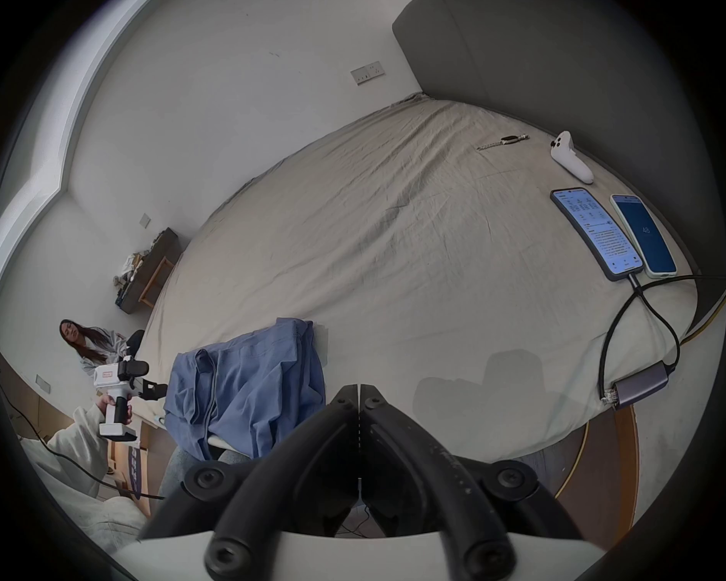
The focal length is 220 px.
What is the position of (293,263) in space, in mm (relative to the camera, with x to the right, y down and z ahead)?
(-132, -51, 397)

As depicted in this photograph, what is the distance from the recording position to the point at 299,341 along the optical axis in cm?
24.3

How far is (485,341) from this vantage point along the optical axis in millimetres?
182

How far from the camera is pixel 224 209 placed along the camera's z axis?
1277mm

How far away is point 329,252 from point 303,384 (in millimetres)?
221

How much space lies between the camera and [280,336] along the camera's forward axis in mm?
244

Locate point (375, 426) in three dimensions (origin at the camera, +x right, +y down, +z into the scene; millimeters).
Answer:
(4, 47, 67)

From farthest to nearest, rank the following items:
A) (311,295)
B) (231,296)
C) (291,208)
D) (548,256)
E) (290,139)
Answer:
1. (290,139)
2. (291,208)
3. (231,296)
4. (311,295)
5. (548,256)

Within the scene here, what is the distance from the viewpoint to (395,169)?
1.437ft

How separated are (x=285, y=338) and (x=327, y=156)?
2.592 ft

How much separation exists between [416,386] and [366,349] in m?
0.070

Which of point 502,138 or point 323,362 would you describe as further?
point 502,138

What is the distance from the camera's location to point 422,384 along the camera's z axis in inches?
7.40

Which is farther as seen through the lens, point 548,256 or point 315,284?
point 315,284

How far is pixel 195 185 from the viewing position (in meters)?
1.216

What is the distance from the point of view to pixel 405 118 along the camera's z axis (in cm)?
68.7

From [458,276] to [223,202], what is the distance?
175.1cm

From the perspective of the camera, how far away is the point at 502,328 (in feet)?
0.590

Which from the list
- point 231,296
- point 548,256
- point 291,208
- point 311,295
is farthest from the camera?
point 291,208

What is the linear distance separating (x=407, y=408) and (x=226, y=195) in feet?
5.850

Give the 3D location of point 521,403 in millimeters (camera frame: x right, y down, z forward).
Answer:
(134, 94, 136)

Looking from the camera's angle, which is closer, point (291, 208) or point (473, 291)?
point (473, 291)

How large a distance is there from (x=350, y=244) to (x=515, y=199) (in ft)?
0.884
